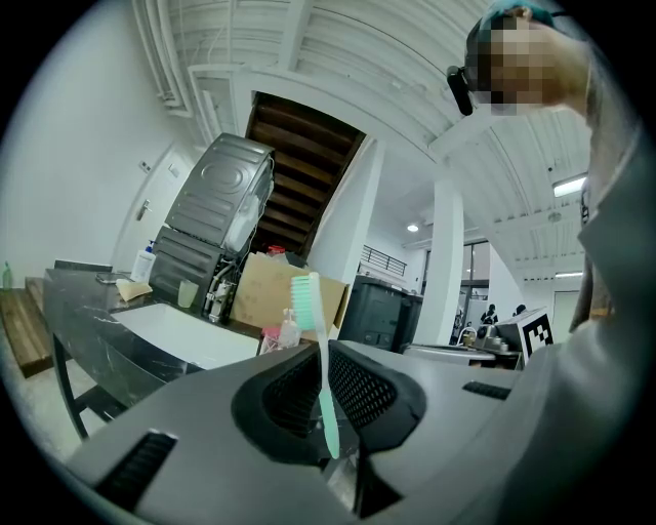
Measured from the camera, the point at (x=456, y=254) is 115.3 centimeters away.
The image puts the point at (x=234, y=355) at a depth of 37.2 centimeters.
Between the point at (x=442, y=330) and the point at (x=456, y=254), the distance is 67.2 centimeters.
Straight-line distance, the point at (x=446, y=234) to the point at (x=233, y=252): 179.1 centimeters.
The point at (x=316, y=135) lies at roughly 143.8 centimeters from the camera.
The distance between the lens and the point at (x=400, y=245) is 593.3 centimeters.
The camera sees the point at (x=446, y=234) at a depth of 122.9 centimeters.
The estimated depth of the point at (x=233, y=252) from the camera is 98.6 centimeters.
